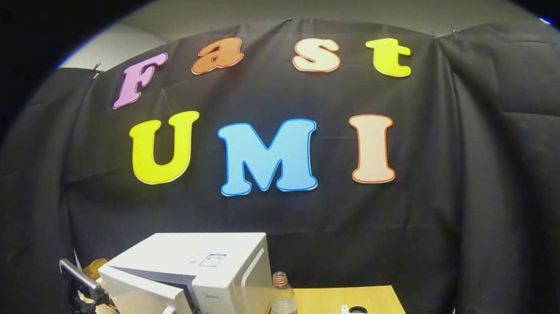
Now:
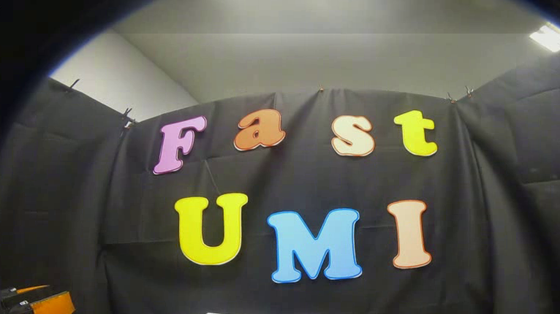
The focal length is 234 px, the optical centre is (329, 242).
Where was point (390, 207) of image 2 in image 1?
[352, 120]
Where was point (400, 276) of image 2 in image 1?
[360, 193]
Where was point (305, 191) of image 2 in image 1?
[260, 105]
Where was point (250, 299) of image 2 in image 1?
[197, 215]
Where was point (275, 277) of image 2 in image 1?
[224, 190]
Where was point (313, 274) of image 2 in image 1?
[264, 186]
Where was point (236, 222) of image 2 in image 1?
[186, 138]
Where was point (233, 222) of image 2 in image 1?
[183, 138]
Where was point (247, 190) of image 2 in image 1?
[199, 108]
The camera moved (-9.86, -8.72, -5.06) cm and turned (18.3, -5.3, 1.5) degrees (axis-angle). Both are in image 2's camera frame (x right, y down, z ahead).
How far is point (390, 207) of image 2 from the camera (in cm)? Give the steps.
Same point in image 1: (352, 120)
Lens distortion: too large to triangulate
Estimated depth ~ 89.1 cm
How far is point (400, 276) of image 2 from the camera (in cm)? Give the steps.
Same point in image 1: (360, 193)
Lens distortion: too large to triangulate
Estimated depth ~ 88.6 cm
